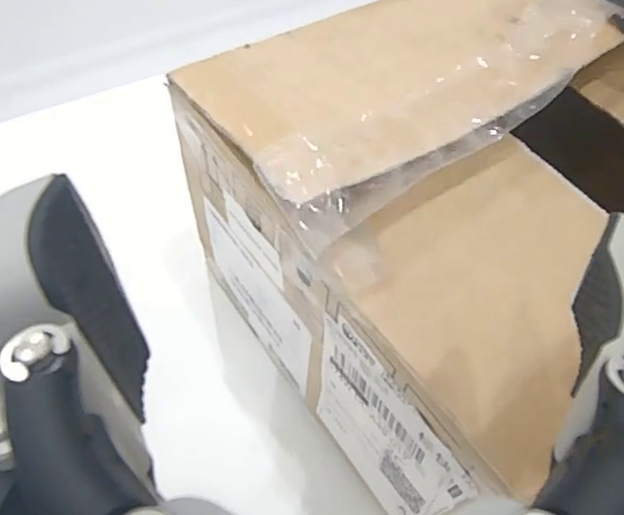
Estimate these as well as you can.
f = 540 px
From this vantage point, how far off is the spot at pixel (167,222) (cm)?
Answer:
40.2
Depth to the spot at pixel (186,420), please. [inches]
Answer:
12.8
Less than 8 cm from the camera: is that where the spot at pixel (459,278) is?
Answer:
No
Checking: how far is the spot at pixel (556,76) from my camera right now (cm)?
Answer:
23.7
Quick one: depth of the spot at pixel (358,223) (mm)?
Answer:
203
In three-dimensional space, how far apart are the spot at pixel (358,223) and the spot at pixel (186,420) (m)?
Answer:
0.187
